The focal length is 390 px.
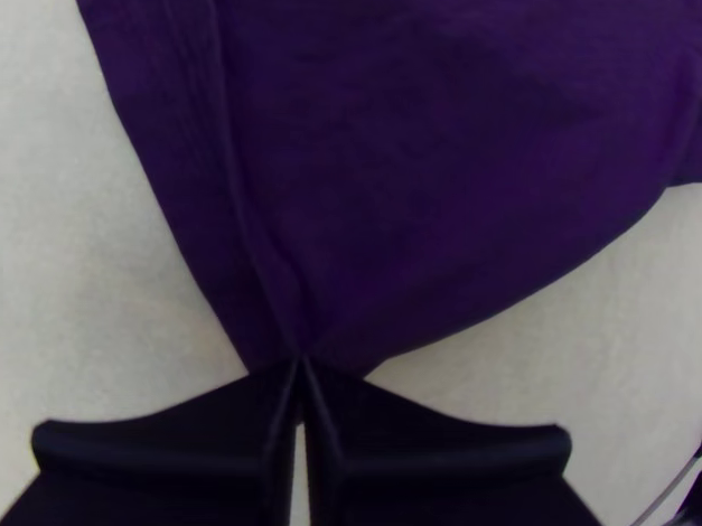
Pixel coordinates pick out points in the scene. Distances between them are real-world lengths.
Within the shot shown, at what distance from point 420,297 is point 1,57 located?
191 mm

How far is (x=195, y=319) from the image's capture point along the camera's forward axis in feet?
0.38

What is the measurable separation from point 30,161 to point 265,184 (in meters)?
0.09

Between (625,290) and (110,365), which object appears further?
(625,290)

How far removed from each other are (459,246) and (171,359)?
0.345 ft

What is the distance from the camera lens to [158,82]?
0.346 ft

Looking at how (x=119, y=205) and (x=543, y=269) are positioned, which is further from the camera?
(x=543, y=269)

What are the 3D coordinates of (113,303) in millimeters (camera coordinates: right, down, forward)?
(-77, 13, 109)

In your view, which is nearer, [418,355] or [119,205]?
[119,205]

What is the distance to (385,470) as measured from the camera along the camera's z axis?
3.9 cm

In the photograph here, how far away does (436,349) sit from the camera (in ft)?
0.44

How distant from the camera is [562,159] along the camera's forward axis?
143mm

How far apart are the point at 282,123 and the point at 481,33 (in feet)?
0.30

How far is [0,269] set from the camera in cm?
9.7

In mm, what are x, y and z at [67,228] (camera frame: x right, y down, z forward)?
(-94, -12, 103)

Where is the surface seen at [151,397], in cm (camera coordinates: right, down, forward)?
(-6.7, 4.6, 11.3)

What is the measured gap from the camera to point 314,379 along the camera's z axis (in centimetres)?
8.4

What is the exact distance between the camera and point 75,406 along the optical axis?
106 mm

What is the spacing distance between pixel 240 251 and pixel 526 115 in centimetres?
12.4

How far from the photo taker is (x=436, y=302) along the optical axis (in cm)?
13.1
